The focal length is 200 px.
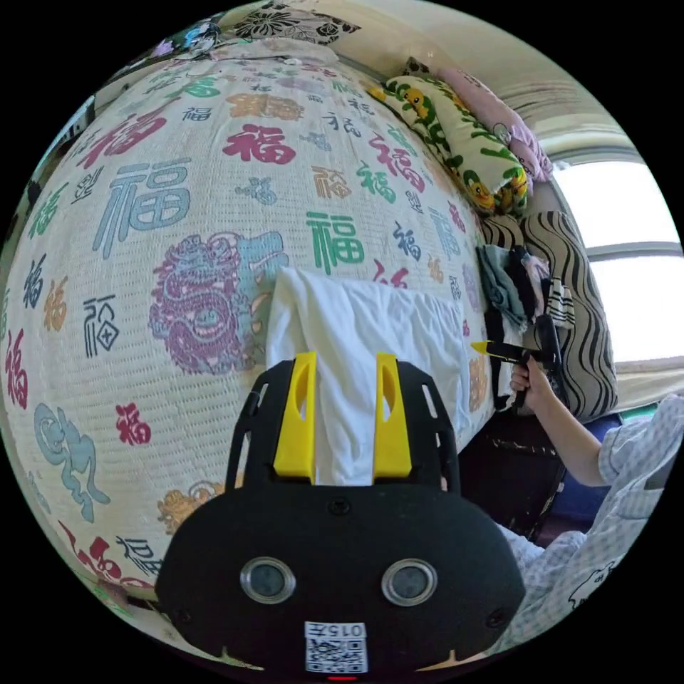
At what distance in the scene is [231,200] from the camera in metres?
0.169

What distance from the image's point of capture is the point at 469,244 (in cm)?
52.2

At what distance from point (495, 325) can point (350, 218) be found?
560 mm

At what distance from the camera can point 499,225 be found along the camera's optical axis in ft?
2.000

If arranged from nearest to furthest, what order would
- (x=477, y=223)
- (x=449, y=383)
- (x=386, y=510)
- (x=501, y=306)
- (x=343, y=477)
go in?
(x=386, y=510), (x=343, y=477), (x=449, y=383), (x=501, y=306), (x=477, y=223)

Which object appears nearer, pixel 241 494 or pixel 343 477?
pixel 241 494

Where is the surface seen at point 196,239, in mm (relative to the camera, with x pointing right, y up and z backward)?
(-150, 111, -151)

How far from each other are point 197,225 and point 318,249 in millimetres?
142

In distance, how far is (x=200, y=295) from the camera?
156 millimetres

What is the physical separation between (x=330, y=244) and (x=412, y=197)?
0.937 ft

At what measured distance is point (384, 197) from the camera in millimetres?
293

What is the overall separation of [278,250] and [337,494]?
224 mm

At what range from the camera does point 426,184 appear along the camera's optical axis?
406mm

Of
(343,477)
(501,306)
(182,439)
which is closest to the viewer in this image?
(182,439)

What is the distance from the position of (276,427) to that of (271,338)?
0.124 metres

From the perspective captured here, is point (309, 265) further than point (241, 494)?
Yes

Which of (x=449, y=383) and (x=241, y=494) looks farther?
(x=449, y=383)

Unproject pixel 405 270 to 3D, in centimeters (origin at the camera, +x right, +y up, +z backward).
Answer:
(10.0, 12.9, -30.5)

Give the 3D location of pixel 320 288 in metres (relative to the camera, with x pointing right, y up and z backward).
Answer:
(-0.025, 0.062, -0.200)

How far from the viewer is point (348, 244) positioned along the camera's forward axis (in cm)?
24.9

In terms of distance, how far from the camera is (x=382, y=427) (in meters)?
0.075

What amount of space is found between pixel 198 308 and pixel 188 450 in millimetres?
138

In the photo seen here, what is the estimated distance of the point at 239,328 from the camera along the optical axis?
17.6 cm
